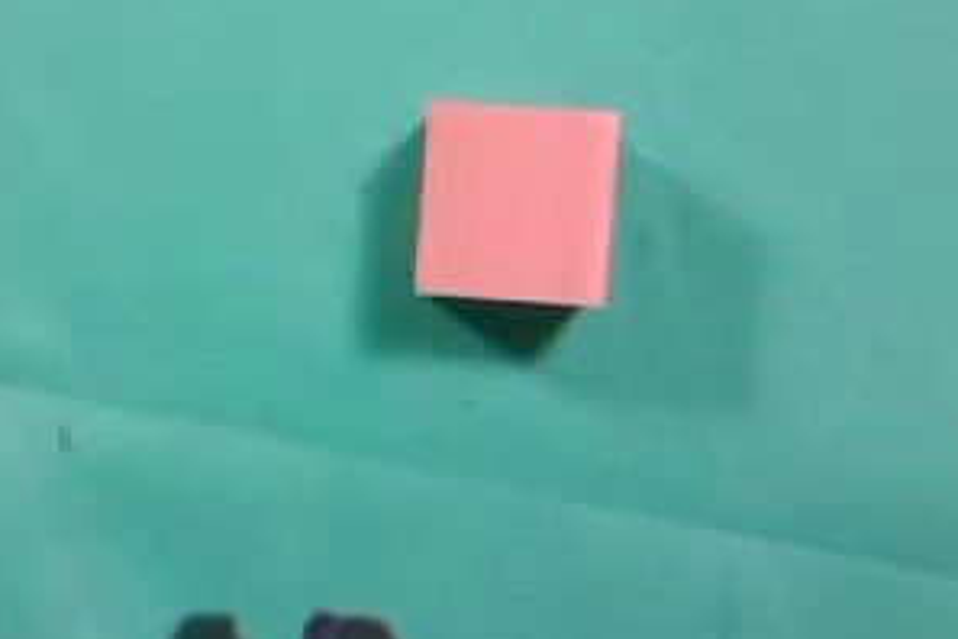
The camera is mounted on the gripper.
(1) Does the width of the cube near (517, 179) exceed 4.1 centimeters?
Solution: No.
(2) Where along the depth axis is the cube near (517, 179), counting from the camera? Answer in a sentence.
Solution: The cube near (517, 179) sits 25.9 centimeters from the camera.
